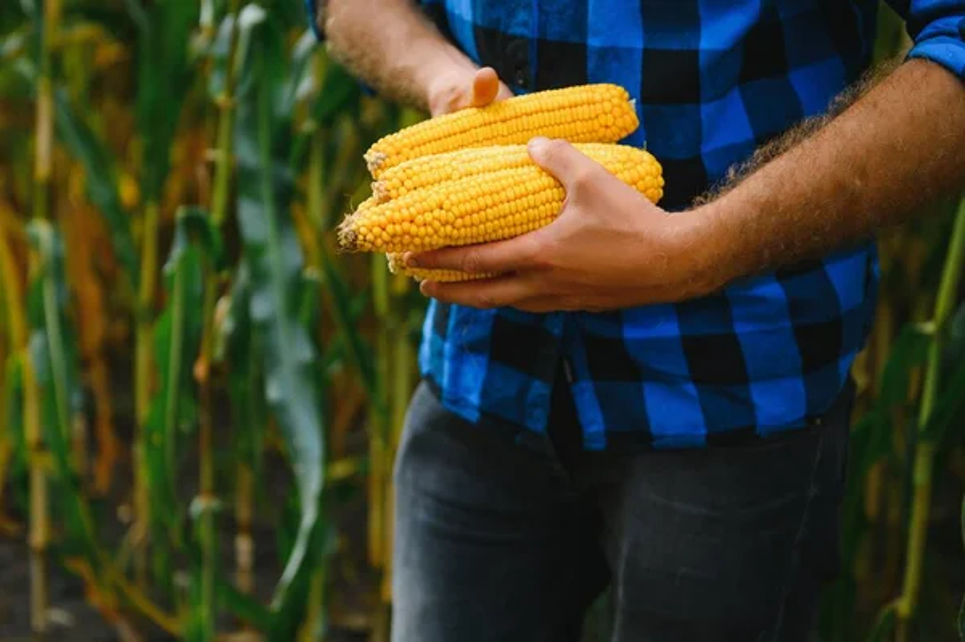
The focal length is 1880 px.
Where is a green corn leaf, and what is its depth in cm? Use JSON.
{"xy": [279, 292], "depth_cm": 185.0}
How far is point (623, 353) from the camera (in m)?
1.349
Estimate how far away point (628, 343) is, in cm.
134.5
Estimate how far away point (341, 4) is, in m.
1.512
